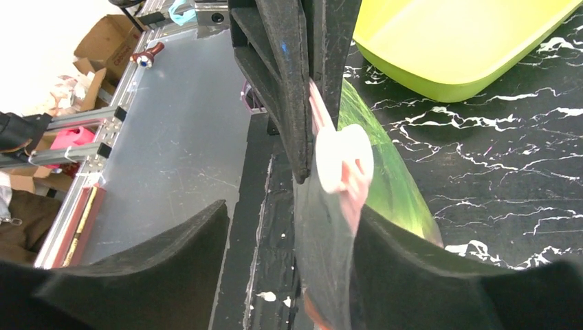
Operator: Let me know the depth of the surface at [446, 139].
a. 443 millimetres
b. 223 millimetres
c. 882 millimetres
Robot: a.
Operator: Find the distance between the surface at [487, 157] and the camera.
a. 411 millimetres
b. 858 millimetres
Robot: a.
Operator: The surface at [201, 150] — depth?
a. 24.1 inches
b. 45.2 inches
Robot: a.
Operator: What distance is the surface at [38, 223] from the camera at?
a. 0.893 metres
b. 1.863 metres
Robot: a.
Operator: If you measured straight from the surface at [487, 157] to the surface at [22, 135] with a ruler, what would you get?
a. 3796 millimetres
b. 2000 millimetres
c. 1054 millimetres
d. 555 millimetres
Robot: c.
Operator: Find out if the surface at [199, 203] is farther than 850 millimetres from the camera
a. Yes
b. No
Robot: b.
